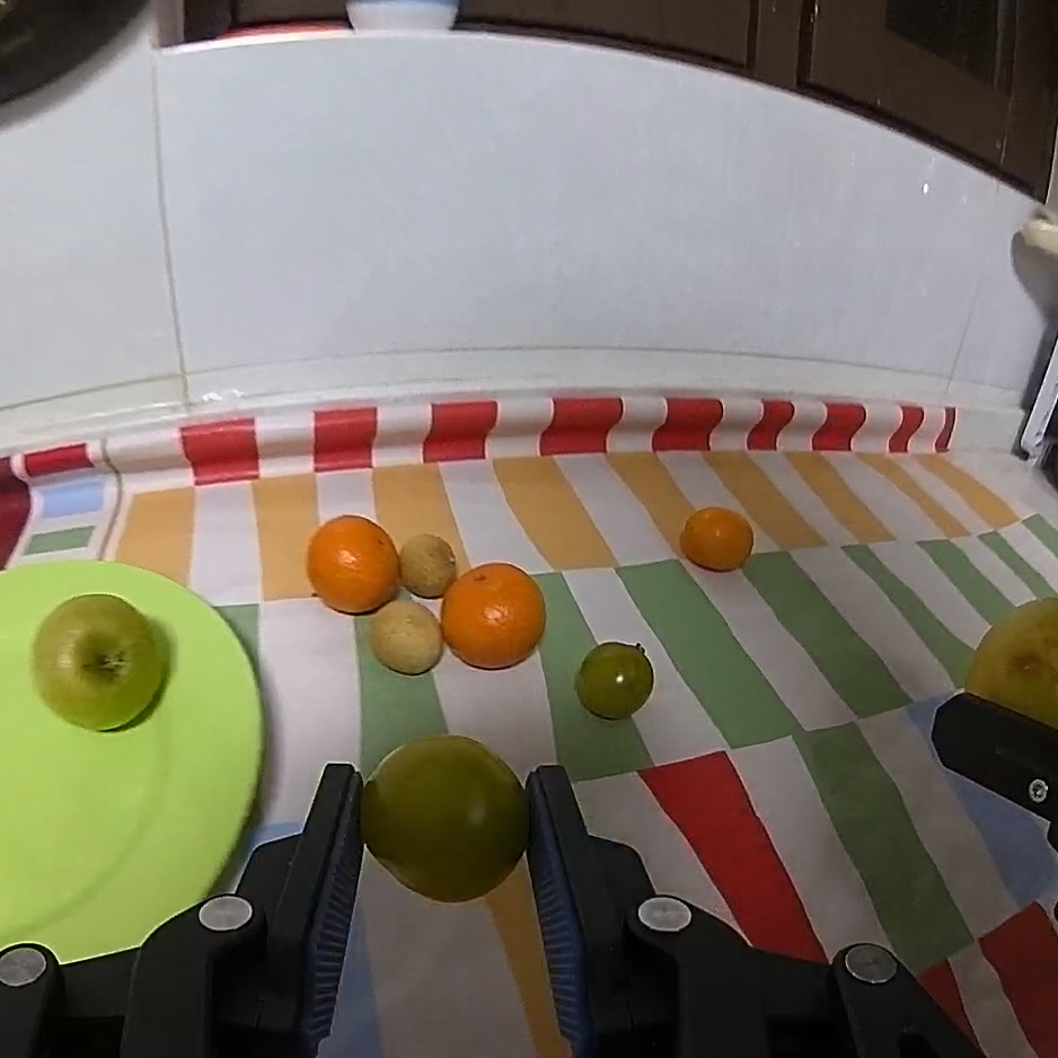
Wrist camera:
To stop the green apple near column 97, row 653 from being pushed sideways into the small orange fruit near column 492, row 618, which side of the green apple should a stopper go on, right or left, as the camera sees it?
right

If you trim the photo inward from its right edge, which gets cut off first, the small orange fruit near column 492, row 618 or the green apple?
the small orange fruit

